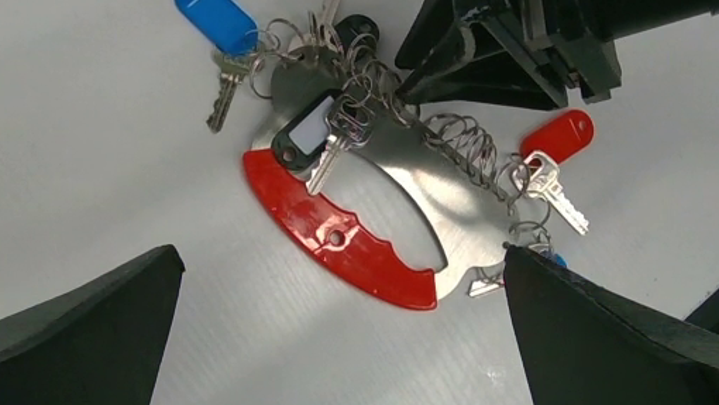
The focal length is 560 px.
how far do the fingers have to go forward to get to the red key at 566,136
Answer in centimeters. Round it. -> 14 cm.
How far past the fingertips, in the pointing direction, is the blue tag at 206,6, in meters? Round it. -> Around 0.17 m forward.
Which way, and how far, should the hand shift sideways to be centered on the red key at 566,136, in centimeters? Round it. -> 13 cm right or so.
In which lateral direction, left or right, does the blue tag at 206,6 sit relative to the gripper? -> Left!
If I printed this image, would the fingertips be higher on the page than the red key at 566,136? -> No.
